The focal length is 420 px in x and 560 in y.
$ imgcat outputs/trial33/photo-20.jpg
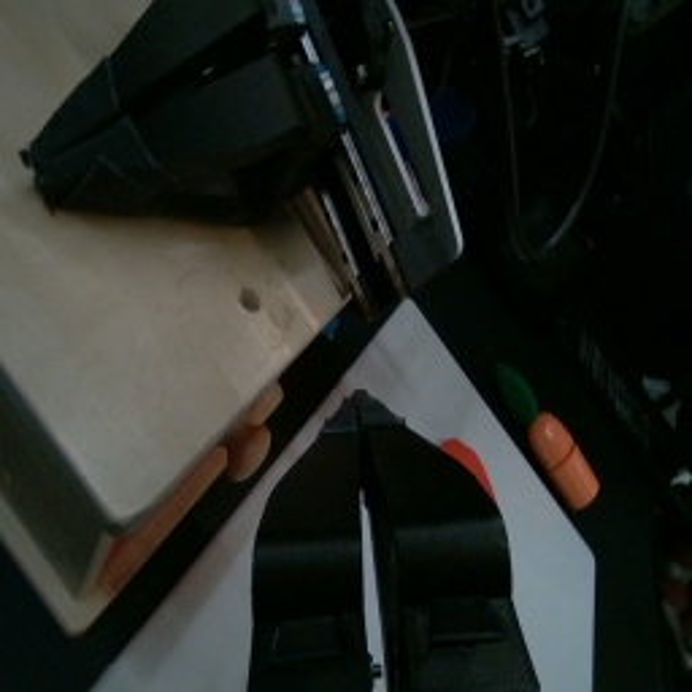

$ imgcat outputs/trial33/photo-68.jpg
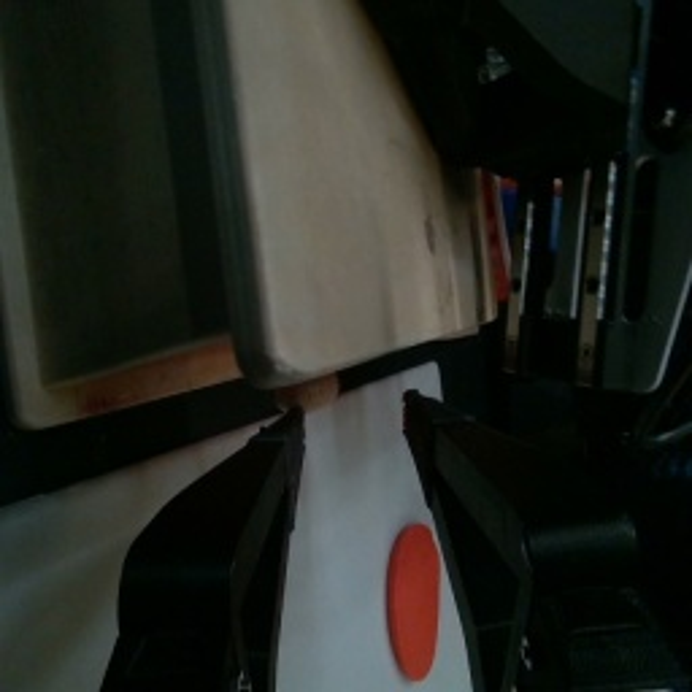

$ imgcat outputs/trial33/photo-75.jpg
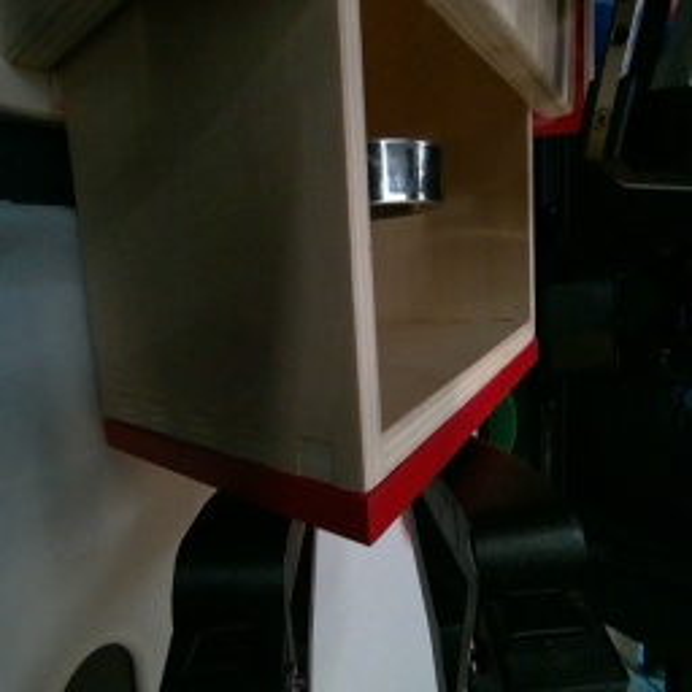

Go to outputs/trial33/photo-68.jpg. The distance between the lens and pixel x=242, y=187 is 71 mm.
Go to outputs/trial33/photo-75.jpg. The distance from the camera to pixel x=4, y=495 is 100 mm.
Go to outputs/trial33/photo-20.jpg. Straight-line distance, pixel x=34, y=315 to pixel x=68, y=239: 23 mm.
